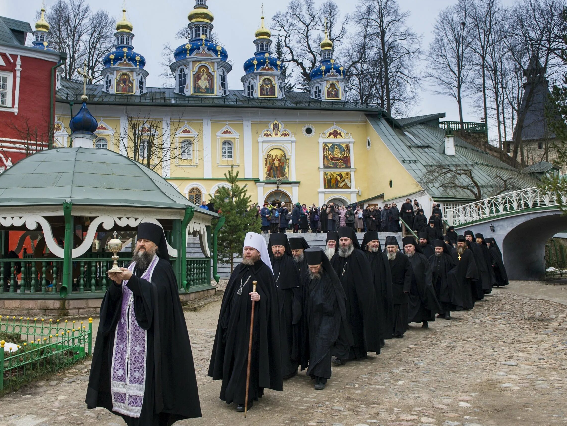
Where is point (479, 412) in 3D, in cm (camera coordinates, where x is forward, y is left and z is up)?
(598, -187, -191)

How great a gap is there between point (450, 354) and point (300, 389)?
10.4 feet

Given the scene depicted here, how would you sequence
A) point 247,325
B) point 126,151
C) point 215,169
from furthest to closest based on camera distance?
point 215,169
point 126,151
point 247,325

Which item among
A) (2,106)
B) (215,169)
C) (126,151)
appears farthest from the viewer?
(215,169)

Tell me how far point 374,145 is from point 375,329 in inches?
1158

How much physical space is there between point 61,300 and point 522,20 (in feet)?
103

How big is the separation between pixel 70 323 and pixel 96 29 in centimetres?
3302

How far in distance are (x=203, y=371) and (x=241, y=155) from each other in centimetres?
2968

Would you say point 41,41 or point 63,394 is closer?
point 63,394

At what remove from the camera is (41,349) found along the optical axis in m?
7.02

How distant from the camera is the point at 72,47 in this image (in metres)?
38.0

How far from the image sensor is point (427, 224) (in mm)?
23959

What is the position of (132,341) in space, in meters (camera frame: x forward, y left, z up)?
(4.80, 1.21, -1.03)

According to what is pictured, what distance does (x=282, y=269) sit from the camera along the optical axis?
289 inches

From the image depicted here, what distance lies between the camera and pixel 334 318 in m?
7.21

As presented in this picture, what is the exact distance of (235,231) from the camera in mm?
18839

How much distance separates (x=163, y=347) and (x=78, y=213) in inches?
292

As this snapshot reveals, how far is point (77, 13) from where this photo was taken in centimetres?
3782

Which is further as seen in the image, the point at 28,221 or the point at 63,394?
the point at 28,221

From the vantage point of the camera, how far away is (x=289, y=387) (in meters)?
6.95

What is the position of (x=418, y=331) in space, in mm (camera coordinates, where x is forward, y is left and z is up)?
(11478, -2508, -2204)

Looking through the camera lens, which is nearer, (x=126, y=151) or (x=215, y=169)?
(x=126, y=151)

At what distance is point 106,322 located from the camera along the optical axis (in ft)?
15.7
